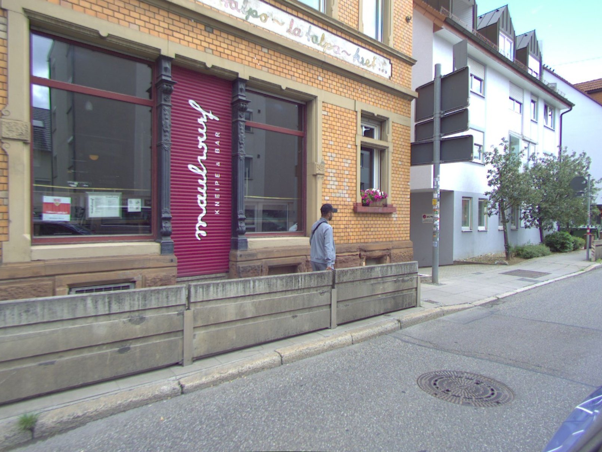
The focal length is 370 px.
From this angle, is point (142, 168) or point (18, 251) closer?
point (18, 251)

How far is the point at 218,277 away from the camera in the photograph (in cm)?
615

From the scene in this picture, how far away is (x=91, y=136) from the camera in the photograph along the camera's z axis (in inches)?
420

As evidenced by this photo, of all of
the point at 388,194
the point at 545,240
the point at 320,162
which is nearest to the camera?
the point at 320,162

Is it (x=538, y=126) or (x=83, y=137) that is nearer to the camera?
(x=83, y=137)

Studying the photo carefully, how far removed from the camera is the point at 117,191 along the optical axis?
5199mm

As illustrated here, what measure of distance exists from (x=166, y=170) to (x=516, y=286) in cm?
838

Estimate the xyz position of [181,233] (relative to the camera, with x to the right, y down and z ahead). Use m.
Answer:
(-1.85, 0.11, 5.72)

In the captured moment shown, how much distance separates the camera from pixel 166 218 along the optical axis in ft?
17.5

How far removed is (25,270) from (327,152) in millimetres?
5292

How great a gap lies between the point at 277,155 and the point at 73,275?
875 centimetres

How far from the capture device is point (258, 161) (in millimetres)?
12120

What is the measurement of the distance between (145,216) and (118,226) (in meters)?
0.63

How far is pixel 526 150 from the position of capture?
60.0ft

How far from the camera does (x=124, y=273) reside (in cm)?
491

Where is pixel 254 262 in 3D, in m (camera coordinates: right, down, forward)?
(-0.78, 0.59, 6.24)

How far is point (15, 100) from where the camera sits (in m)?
4.14

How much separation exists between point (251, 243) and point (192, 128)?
79.9 inches

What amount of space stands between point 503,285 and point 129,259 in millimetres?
8430

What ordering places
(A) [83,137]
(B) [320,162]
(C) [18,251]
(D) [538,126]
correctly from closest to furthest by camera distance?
(C) [18,251], (B) [320,162], (A) [83,137], (D) [538,126]

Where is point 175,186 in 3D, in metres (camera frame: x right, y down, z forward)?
(-1.91, -0.58, 5.62)

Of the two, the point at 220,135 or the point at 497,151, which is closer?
the point at 220,135

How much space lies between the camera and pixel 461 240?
1545 centimetres
